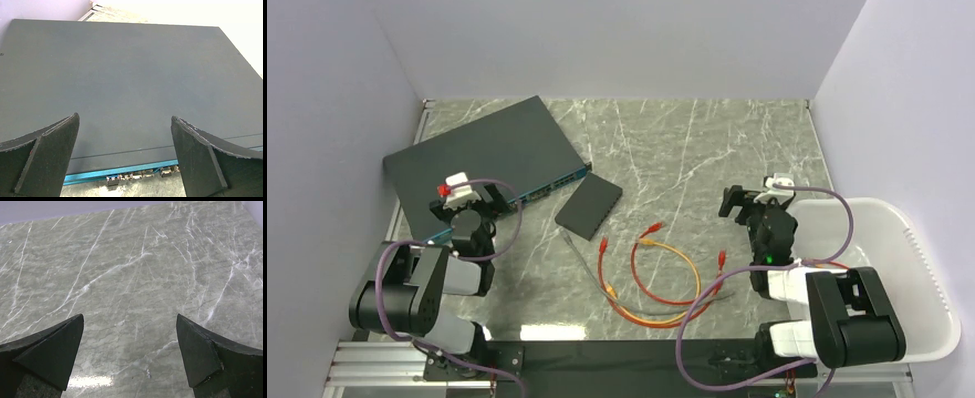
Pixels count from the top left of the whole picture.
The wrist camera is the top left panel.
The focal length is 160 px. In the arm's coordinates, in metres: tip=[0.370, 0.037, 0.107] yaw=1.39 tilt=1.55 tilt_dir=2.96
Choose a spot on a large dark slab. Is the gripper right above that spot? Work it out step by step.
Large dark slab: pixel (123, 74)
Where the gripper would land: (119, 142)
Gap right in the image ~ 0.000 m
Gap up in the image ~ 0.113 m
Image right, in the arm's axes = (cos(yaw), sin(yaw)) = (cos(1.39), sin(1.39)) = (0.180, 0.984)
Image up, in the arm's axes = (-sin(yaw), cos(yaw)) = (-0.984, 0.180)
Move = gap right * image right + gap up * image up = 0.000 * (0.180, 0.984) + 0.113 * (-0.984, 0.180) = (-0.111, 0.020) m
Target = tip + move = (0.370, 0.037) + (-0.111, 0.020) = (0.259, 0.057) m
Length of the move = sqrt((-0.111)**2 + 0.020**2) = 0.113 m
Lined up (within 0.02 m)? 0.113 >= 0.02, so no
